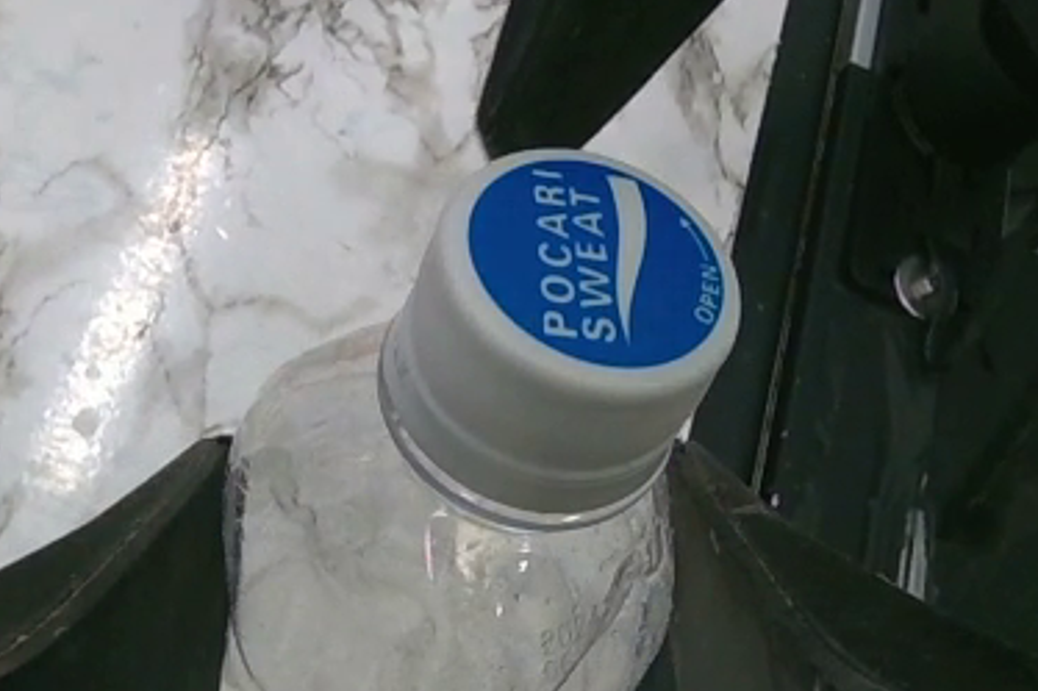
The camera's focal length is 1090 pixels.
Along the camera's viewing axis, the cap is nine centimetres out.
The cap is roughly three centimetres across.
